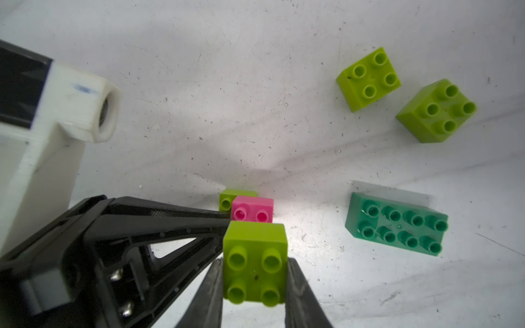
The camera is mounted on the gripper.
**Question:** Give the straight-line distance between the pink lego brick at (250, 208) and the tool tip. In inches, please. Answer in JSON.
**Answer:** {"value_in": 1.8}

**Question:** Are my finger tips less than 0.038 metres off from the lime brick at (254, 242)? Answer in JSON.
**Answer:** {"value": true}

